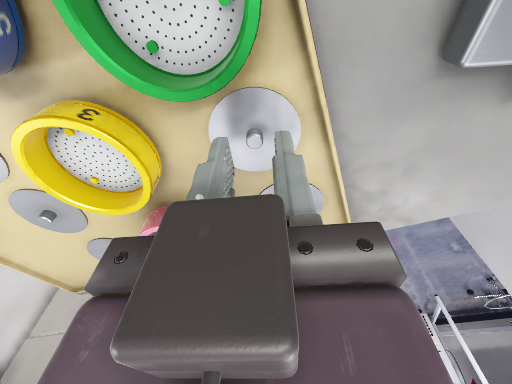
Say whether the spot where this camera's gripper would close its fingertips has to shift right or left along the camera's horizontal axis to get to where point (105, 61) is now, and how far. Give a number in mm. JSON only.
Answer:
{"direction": "left", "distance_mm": 73}

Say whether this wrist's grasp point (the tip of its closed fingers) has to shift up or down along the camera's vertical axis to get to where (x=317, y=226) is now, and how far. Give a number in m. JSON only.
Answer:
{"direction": "down", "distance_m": 0.040}

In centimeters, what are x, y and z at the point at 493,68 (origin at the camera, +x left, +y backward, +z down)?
(-15.4, -14.4, -8.0)

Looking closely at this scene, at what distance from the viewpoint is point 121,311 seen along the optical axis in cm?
6.0

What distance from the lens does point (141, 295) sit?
0.041m

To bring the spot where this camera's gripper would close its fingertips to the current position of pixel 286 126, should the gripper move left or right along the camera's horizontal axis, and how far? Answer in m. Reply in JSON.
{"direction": "right", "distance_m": 0.025}

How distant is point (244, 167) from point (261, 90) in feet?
0.218

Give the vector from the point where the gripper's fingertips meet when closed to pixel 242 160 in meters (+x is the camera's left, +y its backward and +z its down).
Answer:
(0.010, -0.032, 0.002)

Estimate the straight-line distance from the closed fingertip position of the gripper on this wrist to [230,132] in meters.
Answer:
0.028

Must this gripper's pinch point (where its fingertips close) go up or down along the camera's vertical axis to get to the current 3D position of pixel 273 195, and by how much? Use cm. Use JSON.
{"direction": "down", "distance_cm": 2.9}

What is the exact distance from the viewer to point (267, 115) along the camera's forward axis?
16.0 centimetres

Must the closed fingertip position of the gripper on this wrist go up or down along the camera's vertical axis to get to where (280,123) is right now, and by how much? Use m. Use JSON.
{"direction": "up", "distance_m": 0.022}

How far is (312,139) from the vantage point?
0.577 feet

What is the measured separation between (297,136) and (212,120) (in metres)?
0.066

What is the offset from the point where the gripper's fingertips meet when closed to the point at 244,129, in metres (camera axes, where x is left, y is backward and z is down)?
(0.007, -0.012, -0.019)

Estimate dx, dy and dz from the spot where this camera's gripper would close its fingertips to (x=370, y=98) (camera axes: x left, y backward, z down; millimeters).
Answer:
(-83, -2, -38)

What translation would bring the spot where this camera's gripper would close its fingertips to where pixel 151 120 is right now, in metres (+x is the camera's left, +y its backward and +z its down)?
(0.076, -0.010, -0.025)

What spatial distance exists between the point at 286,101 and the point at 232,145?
53 mm

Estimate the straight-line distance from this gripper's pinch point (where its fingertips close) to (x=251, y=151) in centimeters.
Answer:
2.7

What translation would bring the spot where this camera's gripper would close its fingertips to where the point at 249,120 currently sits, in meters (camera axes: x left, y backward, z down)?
(0.003, -0.007, -0.024)
